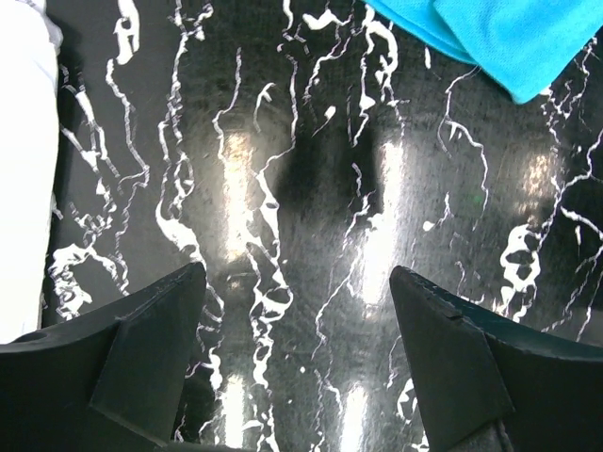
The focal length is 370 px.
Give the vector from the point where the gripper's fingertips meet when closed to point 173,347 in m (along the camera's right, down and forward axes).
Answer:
(-0.038, 0.018, -0.035)

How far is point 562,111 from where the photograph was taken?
0.660 ft

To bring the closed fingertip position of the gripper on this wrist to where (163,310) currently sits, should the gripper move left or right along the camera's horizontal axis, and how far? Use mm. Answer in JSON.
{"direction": "left", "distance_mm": 38}

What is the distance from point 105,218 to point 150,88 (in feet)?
0.29

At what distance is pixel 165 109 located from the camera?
215 mm

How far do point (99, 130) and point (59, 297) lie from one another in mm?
123

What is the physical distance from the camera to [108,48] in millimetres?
207

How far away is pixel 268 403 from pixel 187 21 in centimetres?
25.7

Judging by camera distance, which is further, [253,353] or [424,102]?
[253,353]

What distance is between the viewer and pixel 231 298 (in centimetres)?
24.8

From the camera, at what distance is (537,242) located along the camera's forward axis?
0.22 metres

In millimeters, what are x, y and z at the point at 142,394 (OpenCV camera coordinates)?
(-41, 42, 93)

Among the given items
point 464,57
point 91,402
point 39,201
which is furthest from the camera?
point 39,201

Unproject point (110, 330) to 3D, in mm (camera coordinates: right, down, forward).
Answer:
(-42, 22, 80)

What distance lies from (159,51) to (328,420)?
271mm

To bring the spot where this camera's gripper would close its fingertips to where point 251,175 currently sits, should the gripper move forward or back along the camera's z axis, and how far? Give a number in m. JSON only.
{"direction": "forward", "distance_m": 0.074}

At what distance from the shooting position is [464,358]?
85 millimetres

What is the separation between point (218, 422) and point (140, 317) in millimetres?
228

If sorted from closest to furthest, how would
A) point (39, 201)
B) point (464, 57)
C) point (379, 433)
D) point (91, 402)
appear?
point (91, 402)
point (464, 57)
point (39, 201)
point (379, 433)

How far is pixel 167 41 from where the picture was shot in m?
0.20

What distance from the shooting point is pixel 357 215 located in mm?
226

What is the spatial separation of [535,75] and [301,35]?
0.12 meters

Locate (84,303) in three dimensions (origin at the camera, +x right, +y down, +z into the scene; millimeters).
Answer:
(-154, 52, 257)

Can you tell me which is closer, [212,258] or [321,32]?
[321,32]

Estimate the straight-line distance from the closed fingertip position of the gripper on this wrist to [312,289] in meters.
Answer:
0.10

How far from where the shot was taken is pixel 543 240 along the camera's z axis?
22.3 centimetres
